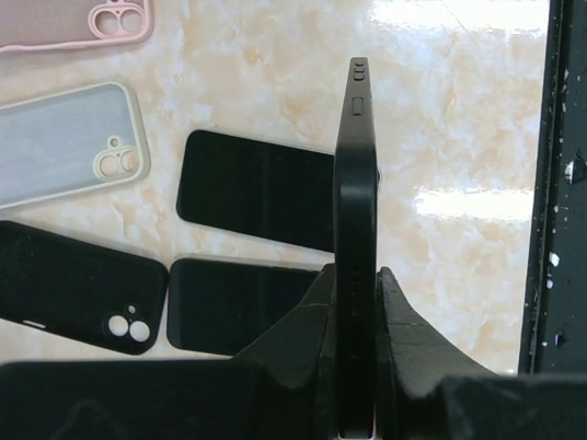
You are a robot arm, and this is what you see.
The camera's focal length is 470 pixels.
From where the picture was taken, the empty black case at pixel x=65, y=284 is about 15.6 inches away.
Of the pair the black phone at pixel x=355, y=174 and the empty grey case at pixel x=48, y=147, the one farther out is the empty grey case.
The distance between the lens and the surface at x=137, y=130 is 14.5 inches.
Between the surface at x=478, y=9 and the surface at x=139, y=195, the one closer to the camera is the surface at x=478, y=9.
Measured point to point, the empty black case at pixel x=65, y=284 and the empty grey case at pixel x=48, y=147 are 4.2 inches apart.
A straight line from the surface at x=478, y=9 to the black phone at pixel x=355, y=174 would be 11.5 inches long.
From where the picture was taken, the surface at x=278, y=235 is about 13.9 inches away.
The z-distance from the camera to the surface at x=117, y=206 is 15.2 inches.
